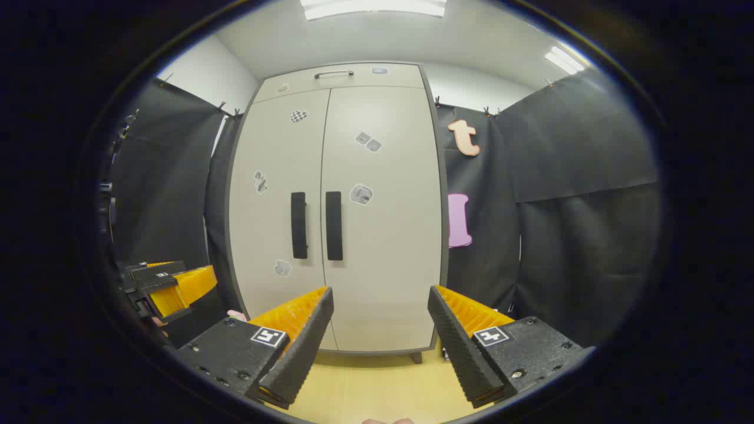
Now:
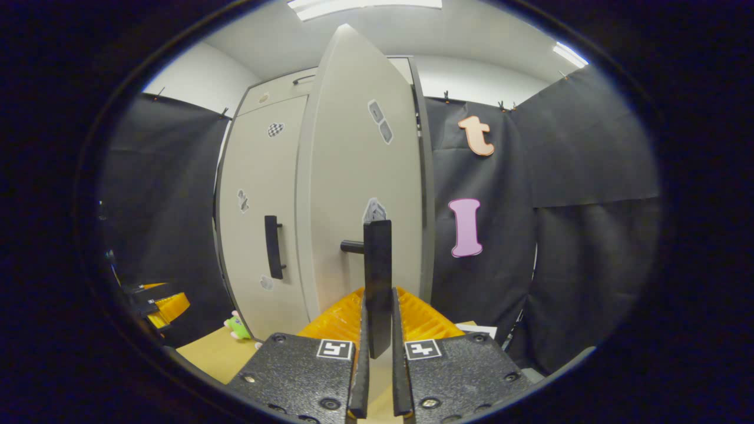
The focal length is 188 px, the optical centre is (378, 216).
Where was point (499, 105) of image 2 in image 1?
[485, 110]
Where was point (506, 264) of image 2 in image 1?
[495, 254]
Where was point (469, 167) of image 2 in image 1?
[457, 166]
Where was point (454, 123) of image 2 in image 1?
[444, 126]
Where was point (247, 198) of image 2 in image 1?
[265, 179]
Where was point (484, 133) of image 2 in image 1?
[471, 135]
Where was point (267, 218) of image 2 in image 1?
[294, 195]
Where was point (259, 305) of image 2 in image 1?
[269, 295]
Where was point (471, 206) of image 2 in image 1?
[461, 201]
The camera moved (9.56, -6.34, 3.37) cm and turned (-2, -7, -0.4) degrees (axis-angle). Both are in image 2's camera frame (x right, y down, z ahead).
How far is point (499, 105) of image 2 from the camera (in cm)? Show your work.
Same point in image 1: (485, 110)
Lens distortion: too large to triangulate
Depth by eye: about 80.7 cm
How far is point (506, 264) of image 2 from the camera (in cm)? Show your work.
Same point in image 1: (495, 254)
Lens distortion: too large to triangulate
Depth by eye: about 79.7 cm
